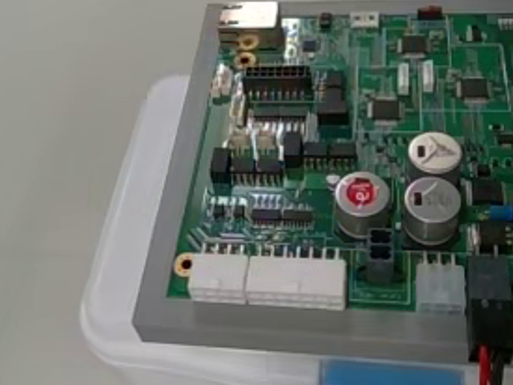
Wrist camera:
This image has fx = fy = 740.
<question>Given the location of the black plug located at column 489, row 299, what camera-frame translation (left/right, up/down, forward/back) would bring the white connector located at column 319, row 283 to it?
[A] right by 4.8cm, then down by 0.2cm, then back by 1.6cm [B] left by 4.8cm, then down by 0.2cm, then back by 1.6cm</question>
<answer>A</answer>
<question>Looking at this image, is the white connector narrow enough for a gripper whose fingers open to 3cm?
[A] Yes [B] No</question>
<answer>A</answer>
